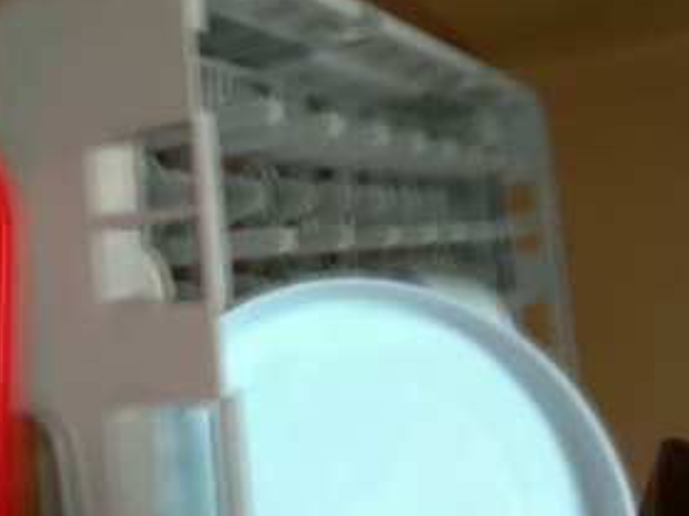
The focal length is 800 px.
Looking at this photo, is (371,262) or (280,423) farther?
(371,262)

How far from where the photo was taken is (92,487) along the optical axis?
29.2 centimetres

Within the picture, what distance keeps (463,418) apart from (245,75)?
0.210 metres

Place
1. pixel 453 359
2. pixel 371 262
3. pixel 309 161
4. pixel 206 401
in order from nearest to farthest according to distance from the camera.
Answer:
pixel 206 401
pixel 453 359
pixel 309 161
pixel 371 262

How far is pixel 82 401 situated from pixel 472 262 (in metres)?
0.387

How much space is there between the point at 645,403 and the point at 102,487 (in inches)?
24.90

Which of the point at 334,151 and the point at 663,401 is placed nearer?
the point at 334,151

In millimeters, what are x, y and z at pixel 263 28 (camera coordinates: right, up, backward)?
(-40, 110, -377)

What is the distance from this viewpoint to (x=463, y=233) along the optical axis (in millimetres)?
572

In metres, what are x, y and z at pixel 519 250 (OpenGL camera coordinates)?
(0.149, 0.008, -0.714)

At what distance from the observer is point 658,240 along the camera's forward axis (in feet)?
2.645

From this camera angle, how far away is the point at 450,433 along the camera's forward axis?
420 mm

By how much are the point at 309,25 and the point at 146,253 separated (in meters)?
0.166

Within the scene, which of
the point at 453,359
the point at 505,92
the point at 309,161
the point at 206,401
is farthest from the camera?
the point at 505,92

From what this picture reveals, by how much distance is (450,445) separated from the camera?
1.372 feet

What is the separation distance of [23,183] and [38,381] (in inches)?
3.00

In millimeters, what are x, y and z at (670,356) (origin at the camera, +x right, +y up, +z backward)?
(302, -91, -794)

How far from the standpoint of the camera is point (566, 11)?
30.91 inches

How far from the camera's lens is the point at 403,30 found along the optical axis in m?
0.441

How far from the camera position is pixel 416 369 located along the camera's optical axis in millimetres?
414

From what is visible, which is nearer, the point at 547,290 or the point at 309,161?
the point at 309,161

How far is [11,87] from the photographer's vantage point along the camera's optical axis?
0.302 m

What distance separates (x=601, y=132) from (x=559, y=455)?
49.2 cm
